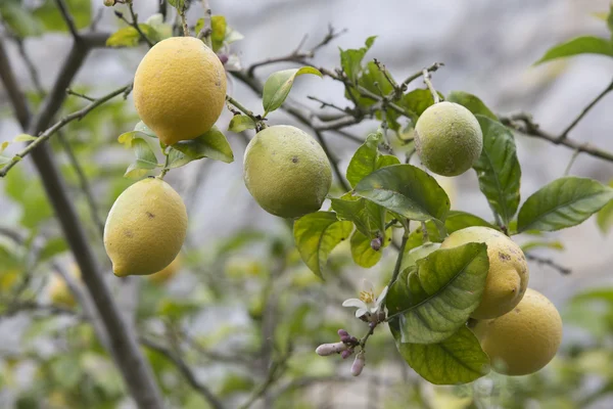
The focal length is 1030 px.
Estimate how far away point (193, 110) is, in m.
0.710
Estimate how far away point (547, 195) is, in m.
0.841
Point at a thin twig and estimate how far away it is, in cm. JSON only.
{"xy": [549, 264], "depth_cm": 99.6}
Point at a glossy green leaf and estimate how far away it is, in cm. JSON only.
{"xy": [499, 169], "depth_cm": 84.4}
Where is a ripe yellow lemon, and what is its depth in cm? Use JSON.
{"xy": [180, 89], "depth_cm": 70.7}
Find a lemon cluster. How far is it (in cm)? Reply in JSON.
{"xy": [511, 307], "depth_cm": 72.1}
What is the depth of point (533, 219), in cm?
84.5
